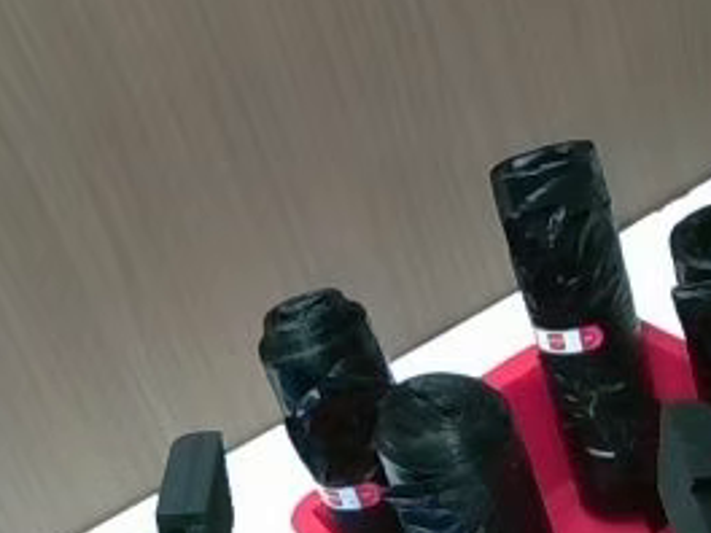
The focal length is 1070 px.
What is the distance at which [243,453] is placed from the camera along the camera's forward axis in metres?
0.619

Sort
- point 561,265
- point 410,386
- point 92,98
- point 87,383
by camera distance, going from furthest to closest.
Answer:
point 87,383, point 92,98, point 561,265, point 410,386

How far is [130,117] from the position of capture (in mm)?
542

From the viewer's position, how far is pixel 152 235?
56.7cm

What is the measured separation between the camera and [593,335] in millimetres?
442

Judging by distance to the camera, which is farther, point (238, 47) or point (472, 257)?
point (472, 257)

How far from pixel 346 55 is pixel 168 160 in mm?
113

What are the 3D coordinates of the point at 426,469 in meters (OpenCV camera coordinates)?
(0.020, 0.054, 0.300)

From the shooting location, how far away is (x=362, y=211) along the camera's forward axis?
24.18 inches

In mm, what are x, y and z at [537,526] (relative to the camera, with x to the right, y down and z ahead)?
(53, 74, 321)

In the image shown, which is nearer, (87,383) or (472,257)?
(87,383)

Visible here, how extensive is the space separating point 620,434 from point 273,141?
24.2cm

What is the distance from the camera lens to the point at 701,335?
341mm

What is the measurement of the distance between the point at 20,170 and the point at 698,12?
0.433 meters

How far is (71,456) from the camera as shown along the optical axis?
0.587 meters

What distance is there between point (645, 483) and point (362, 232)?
226 mm

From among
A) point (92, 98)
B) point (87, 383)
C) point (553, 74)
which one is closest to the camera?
point (92, 98)

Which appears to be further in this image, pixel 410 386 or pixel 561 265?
pixel 561 265

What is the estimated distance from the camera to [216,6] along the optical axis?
0.541m

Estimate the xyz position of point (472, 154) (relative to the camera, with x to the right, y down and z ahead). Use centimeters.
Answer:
(7.0, -6.8, 63.3)

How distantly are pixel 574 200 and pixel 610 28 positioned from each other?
0.265m

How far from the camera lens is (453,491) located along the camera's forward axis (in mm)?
302

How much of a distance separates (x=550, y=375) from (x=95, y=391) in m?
0.250
